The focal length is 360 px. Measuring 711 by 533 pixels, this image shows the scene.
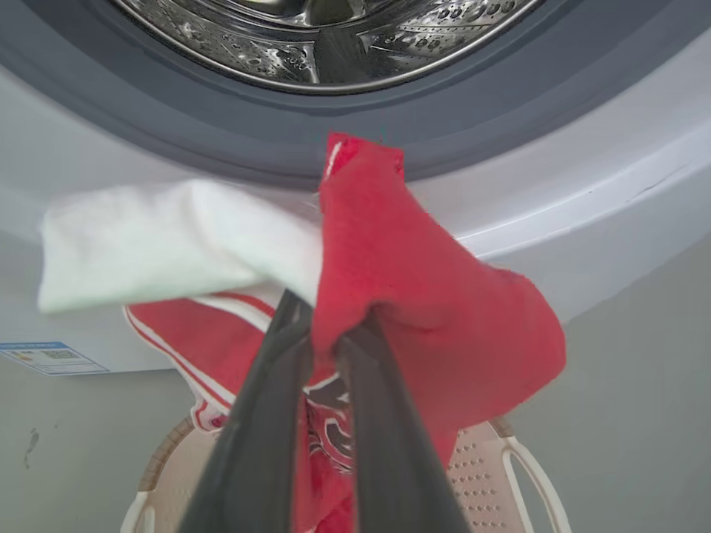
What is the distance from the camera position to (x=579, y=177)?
0.232m

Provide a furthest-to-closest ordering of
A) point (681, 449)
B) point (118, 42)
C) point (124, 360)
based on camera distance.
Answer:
point (681, 449) → point (124, 360) → point (118, 42)

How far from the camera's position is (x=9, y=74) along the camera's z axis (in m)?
0.139

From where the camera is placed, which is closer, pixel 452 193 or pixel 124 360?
pixel 452 193

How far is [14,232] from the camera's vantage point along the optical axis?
197mm

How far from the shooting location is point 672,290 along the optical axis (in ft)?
2.089

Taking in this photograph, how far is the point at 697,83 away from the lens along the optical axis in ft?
0.590

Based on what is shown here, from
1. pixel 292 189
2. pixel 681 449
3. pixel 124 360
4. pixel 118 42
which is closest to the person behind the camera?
pixel 118 42

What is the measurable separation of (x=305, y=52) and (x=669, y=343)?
0.670 metres

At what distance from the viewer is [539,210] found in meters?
0.255

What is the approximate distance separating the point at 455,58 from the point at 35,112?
0.806 ft

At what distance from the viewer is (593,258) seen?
0.289 metres

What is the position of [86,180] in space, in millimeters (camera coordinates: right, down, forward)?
(-151, -48, 192)

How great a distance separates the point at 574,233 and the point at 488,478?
23.5 cm

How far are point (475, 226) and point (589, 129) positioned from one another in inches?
3.55

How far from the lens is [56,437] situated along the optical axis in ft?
1.242

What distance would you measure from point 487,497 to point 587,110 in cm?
32.9

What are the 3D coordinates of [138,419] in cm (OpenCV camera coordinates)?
(-24.8, 17.5, 40.2)

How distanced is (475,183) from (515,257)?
0.076 metres

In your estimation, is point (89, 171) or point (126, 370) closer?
point (89, 171)

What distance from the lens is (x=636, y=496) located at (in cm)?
45.7

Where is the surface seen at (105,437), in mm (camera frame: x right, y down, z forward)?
(-278, 191, 388)

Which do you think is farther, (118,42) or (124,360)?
(124,360)
